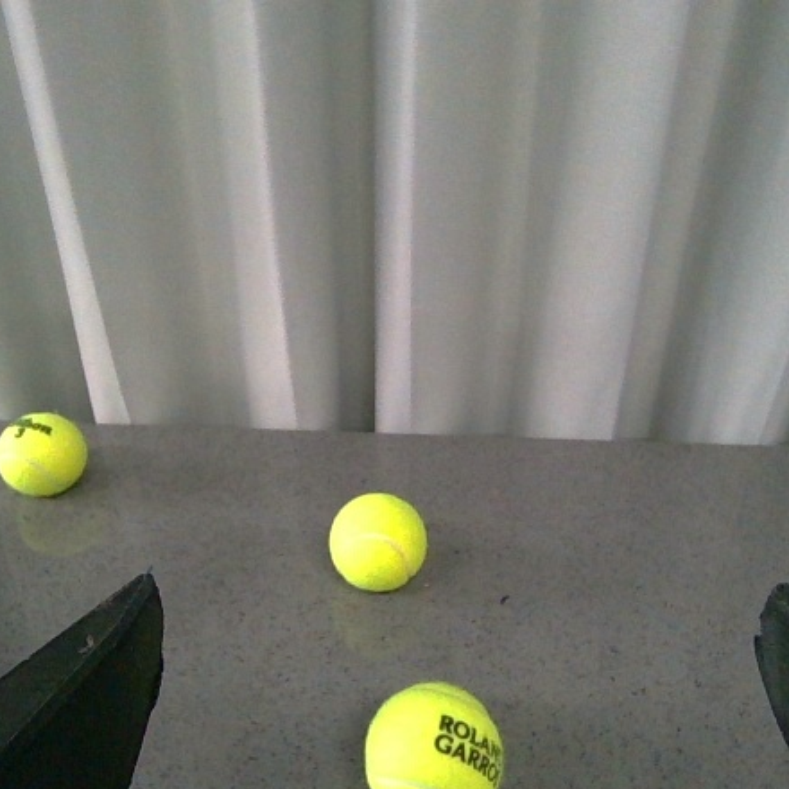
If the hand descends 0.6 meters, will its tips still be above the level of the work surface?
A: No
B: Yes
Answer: A: No
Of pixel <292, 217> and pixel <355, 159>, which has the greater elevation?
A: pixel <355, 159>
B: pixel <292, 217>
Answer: A: pixel <355, 159>
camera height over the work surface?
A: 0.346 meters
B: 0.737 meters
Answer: A: 0.346 meters
